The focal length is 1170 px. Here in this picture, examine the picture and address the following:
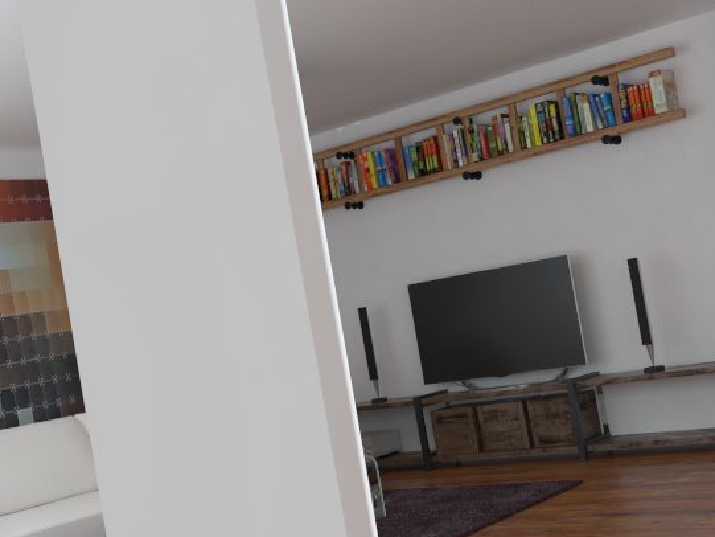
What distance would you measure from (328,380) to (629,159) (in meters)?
5.20

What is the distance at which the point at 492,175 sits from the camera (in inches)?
312

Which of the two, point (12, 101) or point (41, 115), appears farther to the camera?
point (12, 101)

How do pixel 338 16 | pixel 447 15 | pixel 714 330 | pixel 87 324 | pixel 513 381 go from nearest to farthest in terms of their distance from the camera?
pixel 87 324, pixel 338 16, pixel 447 15, pixel 714 330, pixel 513 381

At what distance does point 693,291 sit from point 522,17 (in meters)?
2.05

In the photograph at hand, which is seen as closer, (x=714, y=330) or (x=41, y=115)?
(x=41, y=115)

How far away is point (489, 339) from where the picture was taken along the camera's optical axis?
7801 millimetres

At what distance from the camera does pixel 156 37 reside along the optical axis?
2732 millimetres

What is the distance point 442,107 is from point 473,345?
5.41 feet

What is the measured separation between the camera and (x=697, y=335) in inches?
282

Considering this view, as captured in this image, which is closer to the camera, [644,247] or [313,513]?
[313,513]

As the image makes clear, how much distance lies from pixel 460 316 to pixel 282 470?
541 cm

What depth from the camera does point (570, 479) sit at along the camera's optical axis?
6.65 meters

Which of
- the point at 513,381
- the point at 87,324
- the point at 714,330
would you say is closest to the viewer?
the point at 87,324

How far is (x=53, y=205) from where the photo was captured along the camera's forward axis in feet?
9.84

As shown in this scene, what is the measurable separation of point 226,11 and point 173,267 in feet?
1.98

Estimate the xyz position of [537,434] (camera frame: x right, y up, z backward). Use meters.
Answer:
(1.14, -1.06, -7.53)

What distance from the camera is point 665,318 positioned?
7.28 meters

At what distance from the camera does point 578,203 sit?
24.9 feet

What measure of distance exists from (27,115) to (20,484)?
2024 millimetres

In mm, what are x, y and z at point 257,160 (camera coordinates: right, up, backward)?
(-221, 236, -2574)

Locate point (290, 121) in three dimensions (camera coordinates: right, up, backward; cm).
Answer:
(-15, 32, -257)

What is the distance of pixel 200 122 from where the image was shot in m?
2.67
